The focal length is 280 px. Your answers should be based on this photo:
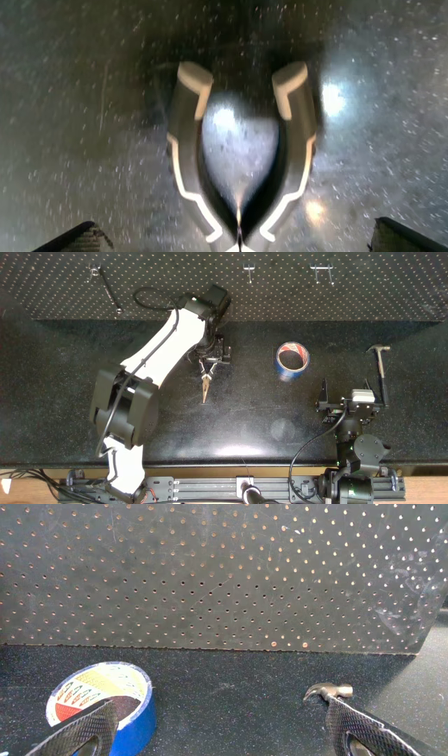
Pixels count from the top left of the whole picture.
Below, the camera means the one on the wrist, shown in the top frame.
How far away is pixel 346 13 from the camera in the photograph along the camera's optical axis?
0.106 meters

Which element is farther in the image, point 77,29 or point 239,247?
point 239,247

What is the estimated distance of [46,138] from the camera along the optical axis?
13.3 centimetres

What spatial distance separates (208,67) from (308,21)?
0.141ft

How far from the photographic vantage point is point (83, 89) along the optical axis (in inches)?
4.76

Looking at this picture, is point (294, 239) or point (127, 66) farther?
point (294, 239)

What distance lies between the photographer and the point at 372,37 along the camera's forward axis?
10.9 cm

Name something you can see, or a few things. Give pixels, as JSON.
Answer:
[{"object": "needle-nose pliers", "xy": [241, 242]}]

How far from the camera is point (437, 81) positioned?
4.59 inches

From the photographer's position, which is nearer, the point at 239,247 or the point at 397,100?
the point at 397,100

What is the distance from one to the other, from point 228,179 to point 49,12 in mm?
103

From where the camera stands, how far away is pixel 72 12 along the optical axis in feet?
0.351

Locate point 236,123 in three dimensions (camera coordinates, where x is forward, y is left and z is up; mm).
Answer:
(128, -6, 1)

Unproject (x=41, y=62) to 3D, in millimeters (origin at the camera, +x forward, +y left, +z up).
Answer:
(116, 74, 26)

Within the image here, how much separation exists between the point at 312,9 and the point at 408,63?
4.7 cm

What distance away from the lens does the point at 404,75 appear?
115 mm

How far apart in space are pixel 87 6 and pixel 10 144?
7.9 centimetres

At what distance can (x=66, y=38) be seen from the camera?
111mm
